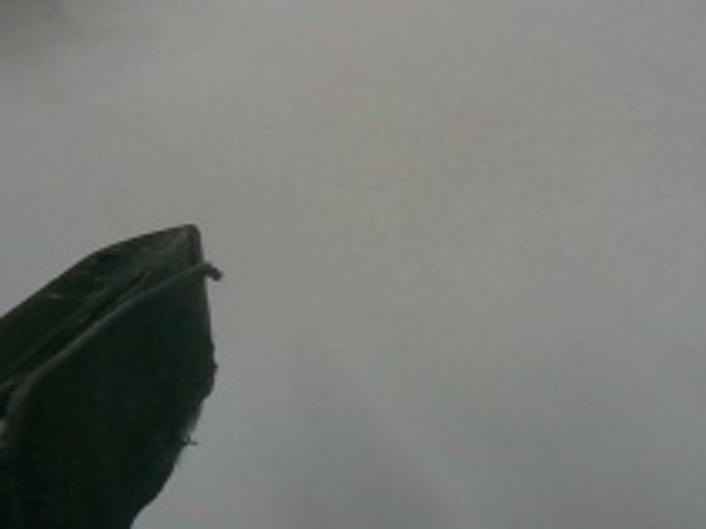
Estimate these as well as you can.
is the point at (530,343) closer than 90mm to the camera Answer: no
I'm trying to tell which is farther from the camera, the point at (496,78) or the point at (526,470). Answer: point at (496,78)
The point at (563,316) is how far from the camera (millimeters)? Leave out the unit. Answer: 187
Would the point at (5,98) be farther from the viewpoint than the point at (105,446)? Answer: yes
